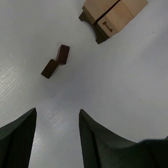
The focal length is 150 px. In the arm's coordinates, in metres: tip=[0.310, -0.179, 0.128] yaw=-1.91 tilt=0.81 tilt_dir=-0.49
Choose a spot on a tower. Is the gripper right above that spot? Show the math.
Tower: pixel (113, 16)
Going straight down, the gripper lands at: (48, 97)
Gap right in the image: about 0.081 m
Gap up in the image: about 0.117 m
Image right, in the arm's axes = (cos(yaw), sin(yaw)) = (cos(-1.91), sin(-1.91)) = (-0.333, -0.943)
Image up, in the arm's axes = (-sin(yaw), cos(yaw)) = (0.943, -0.333)
Move = gap right * image right + gap up * image up = 0.081 * (-0.333, -0.943) + 0.117 * (0.943, -0.333) = (0.083, -0.115) m
Target = tip + move = (0.310, -0.179) + (0.083, -0.115) = (0.393, -0.294) m
Length of the move = sqrt(0.083^2 + (-0.115)^2) = 0.142 m
Lined up (within 0.02 m)? 0.142 >= 0.02, so no
